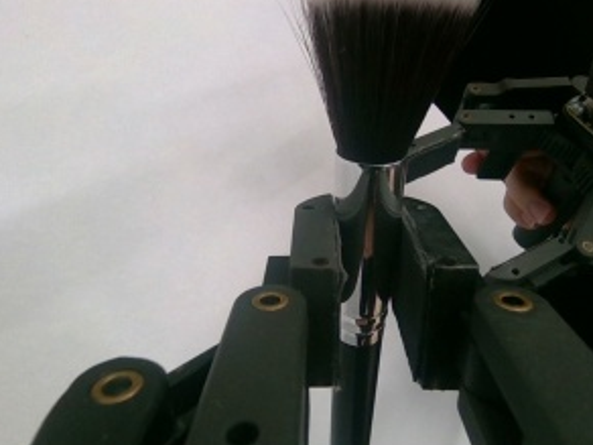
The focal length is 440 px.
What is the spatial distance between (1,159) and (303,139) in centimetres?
18.1

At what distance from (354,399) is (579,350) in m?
0.07

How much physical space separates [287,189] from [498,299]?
21.0 cm

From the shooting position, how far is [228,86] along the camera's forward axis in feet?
0.97

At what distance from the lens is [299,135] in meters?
0.31

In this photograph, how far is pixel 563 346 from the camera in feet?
0.20

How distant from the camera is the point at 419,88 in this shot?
0.258 ft

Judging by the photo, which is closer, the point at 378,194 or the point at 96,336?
the point at 378,194

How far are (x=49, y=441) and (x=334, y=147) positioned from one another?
0.966ft

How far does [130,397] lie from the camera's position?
5.8 cm

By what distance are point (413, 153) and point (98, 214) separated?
0.15 metres

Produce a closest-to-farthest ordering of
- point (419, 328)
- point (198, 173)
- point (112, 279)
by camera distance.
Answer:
point (419, 328), point (112, 279), point (198, 173)

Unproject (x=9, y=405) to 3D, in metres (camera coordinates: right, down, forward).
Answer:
(-0.093, 0.059, 0.145)

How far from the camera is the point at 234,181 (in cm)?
25.4

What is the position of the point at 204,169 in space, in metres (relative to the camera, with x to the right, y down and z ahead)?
(-0.050, -0.029, 0.246)

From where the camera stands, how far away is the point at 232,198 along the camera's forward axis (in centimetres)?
24.7

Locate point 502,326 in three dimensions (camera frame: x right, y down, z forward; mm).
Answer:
(31, 16, 65)

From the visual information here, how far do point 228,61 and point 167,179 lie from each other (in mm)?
121

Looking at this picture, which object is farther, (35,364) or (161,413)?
(35,364)

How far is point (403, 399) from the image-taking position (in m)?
0.24

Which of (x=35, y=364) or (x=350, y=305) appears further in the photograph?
(x=35, y=364)

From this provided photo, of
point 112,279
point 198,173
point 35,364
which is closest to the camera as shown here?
point 35,364

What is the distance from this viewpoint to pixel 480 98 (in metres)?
0.23
